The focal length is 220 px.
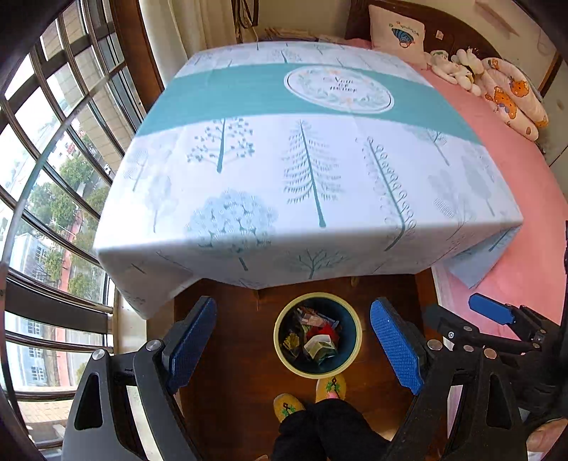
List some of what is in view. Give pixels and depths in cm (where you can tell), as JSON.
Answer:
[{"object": "barred window", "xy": [53, 177]}, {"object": "pink bed", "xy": [525, 199]}, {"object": "round bin", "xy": [280, 340], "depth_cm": 55.8}]

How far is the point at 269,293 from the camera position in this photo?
83.2 cm

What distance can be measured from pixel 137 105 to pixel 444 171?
102.4 cm

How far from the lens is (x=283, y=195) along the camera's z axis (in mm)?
227

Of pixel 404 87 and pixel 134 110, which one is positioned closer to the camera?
pixel 404 87

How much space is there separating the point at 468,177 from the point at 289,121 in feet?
1.000

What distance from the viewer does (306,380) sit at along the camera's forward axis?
70.8 cm

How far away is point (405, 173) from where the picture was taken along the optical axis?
25.0 centimetres

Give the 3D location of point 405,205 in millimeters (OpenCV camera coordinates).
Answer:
(125, -40, 225)

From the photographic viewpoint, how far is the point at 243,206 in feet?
0.727

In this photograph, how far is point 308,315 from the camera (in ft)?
2.101

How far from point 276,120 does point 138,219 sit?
0.763 ft

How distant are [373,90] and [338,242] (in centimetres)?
35.6

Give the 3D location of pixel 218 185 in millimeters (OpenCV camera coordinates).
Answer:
(-87, -63, 234)

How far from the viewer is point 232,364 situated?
0.715 meters

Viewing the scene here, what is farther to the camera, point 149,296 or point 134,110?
point 134,110

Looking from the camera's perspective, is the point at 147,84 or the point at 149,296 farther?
the point at 147,84

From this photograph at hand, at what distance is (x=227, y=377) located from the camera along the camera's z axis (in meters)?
0.692
